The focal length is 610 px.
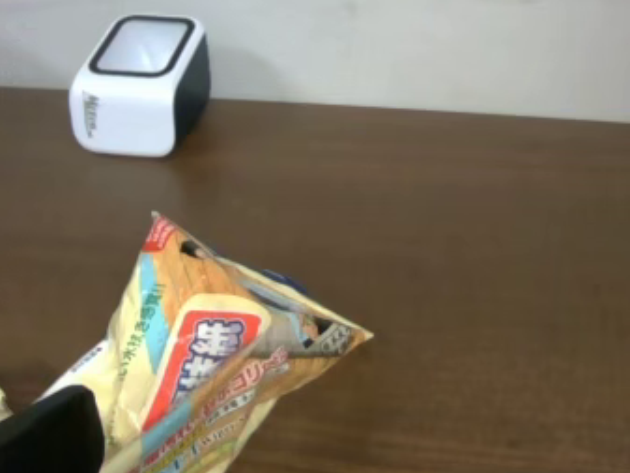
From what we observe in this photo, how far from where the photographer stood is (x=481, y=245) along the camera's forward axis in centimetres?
40.9

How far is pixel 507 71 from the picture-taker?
0.567 meters

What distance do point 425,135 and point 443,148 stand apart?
30mm

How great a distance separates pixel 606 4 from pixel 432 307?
0.356 meters

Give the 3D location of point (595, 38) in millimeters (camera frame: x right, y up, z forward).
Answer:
(264, 186, 532)

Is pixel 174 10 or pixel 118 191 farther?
pixel 174 10

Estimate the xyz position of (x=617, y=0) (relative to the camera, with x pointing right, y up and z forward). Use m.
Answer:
(0.276, 0.215, 0.511)

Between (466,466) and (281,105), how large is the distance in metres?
0.434

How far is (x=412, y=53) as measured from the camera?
1.889 ft

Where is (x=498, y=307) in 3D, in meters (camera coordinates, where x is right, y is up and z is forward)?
(0.111, -0.043, 0.357)

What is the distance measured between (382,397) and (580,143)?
35.7cm

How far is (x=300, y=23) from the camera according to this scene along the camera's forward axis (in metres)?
0.581

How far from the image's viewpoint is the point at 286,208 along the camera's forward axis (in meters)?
0.456

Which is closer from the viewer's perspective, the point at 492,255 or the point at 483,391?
the point at 483,391

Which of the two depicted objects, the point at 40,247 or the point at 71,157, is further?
the point at 71,157

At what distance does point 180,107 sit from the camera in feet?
1.707

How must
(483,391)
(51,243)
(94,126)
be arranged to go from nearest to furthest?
(483,391), (51,243), (94,126)

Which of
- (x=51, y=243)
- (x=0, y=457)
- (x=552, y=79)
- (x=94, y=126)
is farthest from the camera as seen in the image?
(x=552, y=79)

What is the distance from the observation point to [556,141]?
539 mm

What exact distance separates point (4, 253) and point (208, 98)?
0.253 meters

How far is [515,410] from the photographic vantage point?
29.4 centimetres

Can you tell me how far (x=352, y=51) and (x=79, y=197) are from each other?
0.924 feet

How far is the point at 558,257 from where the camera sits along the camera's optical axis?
395 millimetres
